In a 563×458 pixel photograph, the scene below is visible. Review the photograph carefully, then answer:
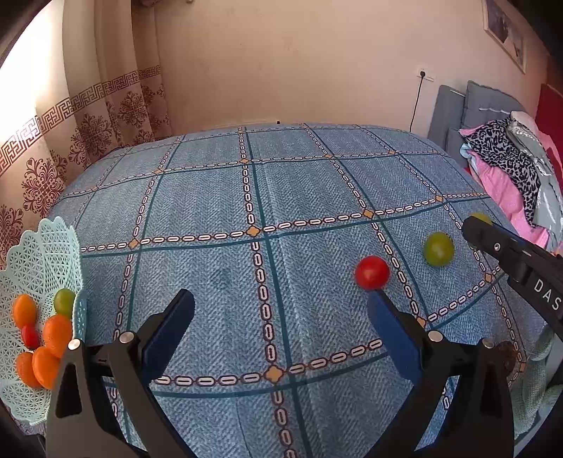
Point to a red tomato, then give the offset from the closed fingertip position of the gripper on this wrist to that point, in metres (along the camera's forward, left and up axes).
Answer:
(372, 272), offset (0.024, -0.072, 0.004)

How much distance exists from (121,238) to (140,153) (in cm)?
22.7

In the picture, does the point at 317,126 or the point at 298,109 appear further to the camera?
the point at 298,109

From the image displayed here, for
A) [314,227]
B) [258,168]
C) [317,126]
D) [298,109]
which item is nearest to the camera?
[314,227]

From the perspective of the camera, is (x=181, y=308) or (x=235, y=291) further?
(x=235, y=291)

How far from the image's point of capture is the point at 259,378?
12.2 cm

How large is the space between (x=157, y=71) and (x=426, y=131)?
1732 millimetres

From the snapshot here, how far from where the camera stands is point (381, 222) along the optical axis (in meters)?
0.220

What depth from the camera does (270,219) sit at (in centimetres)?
21.9

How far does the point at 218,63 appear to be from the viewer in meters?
0.788

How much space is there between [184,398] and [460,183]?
1.539ft

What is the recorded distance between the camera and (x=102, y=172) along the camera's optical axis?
0.287 meters

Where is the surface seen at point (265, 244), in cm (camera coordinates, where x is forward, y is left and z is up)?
(19.9, 1.2, -1.2)

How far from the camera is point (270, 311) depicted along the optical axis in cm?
15.7

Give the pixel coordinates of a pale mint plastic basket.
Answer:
[45,253]

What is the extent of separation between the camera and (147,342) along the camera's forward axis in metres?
0.063

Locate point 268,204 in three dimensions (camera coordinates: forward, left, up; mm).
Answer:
(232, 11, 29)

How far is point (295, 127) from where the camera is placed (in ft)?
1.315

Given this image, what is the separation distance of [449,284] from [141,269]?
0.986 ft
